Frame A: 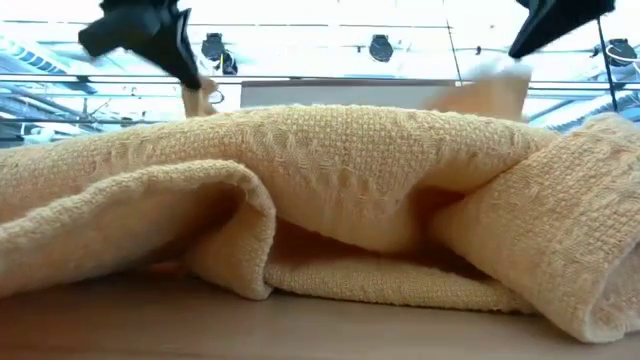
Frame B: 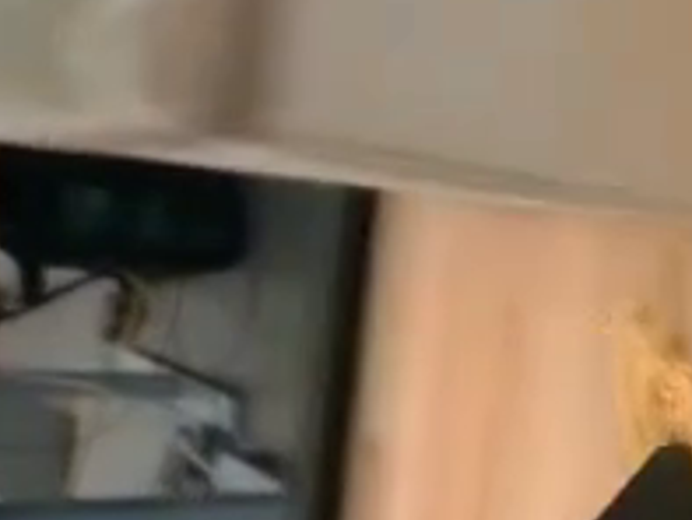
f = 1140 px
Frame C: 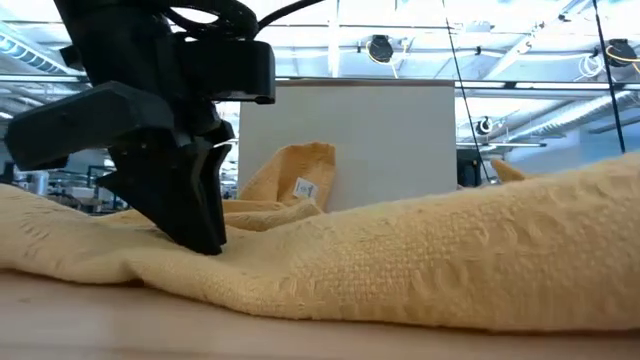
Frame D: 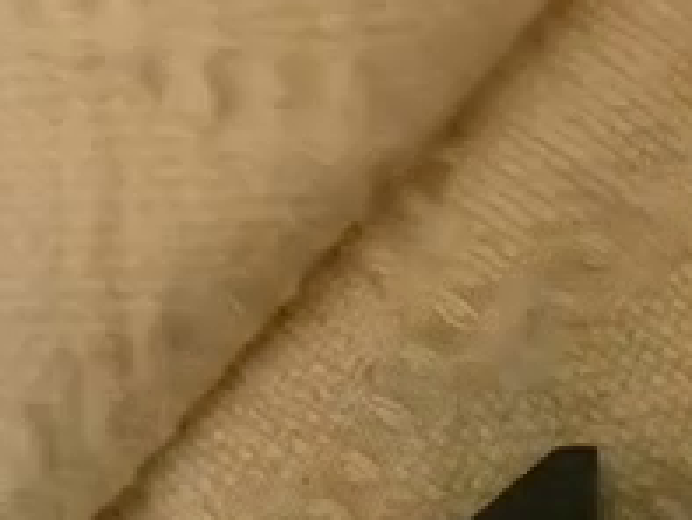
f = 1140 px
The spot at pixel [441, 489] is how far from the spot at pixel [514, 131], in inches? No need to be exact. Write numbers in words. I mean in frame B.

Twelve inches.

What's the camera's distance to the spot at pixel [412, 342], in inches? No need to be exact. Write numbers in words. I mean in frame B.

Nineteen inches.

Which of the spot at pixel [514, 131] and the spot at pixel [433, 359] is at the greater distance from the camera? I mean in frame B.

The spot at pixel [433, 359].

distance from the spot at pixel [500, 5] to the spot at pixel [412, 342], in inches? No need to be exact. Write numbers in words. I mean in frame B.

Thirteen inches.

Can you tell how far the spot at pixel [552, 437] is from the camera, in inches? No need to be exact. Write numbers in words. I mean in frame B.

Fifteen inches.

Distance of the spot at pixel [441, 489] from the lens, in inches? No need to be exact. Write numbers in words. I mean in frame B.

Eighteen inches.

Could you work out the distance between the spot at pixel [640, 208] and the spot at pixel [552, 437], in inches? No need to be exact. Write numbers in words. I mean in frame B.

Nine inches.

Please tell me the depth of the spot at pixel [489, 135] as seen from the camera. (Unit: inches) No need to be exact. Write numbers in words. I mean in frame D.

Four inches.

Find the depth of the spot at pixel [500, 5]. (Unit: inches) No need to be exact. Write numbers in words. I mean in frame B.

Six inches.

